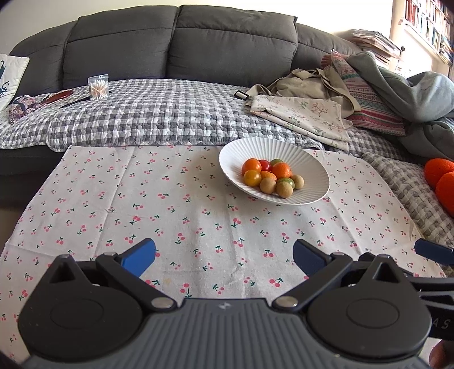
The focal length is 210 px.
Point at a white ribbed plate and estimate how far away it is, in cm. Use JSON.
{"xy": [306, 159], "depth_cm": 43.0}
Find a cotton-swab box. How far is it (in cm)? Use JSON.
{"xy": [98, 86], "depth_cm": 52.9}
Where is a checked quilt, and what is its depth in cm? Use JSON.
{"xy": [156, 119], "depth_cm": 46.7}
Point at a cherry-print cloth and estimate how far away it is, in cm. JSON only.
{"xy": [142, 199], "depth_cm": 33.7}
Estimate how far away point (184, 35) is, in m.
0.778
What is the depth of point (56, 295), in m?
0.051
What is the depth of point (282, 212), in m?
0.350
